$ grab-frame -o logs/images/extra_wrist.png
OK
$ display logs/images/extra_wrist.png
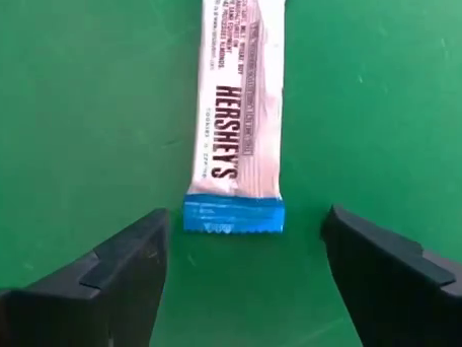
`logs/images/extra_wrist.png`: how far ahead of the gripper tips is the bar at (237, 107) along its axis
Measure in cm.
1.1 cm ahead.
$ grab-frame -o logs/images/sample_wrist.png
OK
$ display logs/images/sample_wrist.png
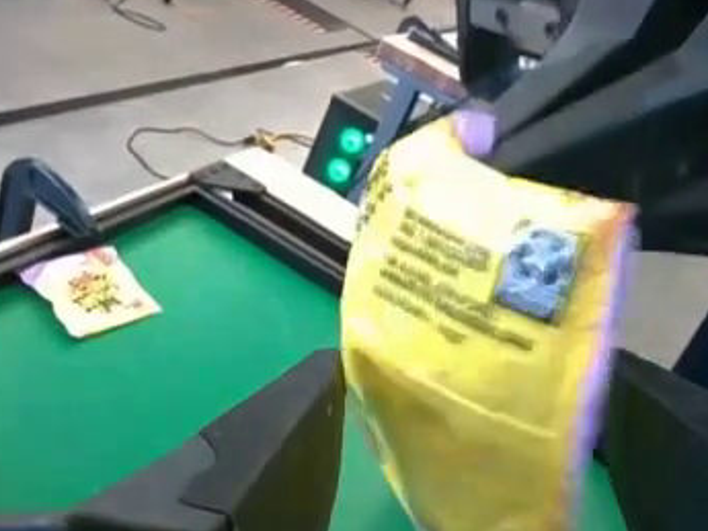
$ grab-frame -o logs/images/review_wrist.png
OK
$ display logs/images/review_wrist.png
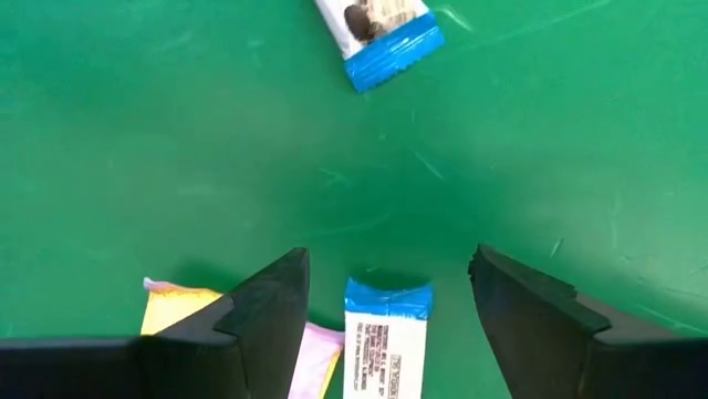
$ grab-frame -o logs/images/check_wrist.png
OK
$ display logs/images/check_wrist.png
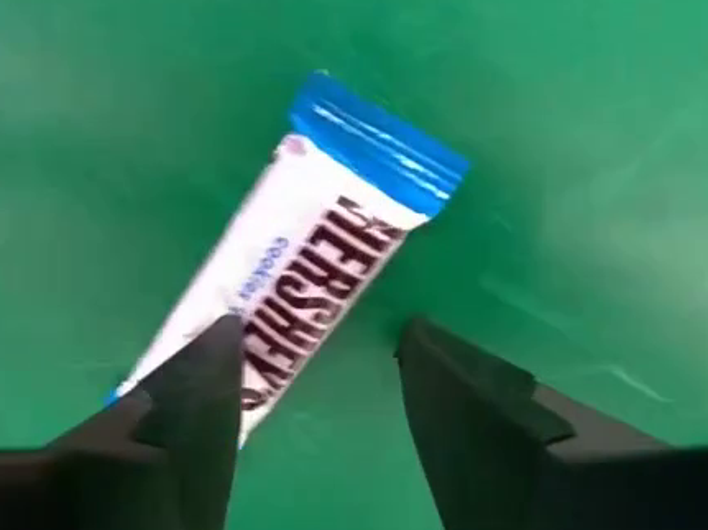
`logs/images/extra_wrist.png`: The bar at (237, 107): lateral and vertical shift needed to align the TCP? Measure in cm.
Move 0.5 cm to the left and 3.5 cm up to align with the bar at (237, 107).
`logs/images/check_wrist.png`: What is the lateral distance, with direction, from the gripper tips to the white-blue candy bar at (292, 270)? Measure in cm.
0.7 cm to the left to line up with the white-blue candy bar at (292, 270).
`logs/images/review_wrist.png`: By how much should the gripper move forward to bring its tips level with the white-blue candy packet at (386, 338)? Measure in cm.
0.9 cm ahead.
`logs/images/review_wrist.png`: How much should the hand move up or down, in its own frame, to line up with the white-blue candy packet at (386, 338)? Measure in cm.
Just 3.8 cm down.
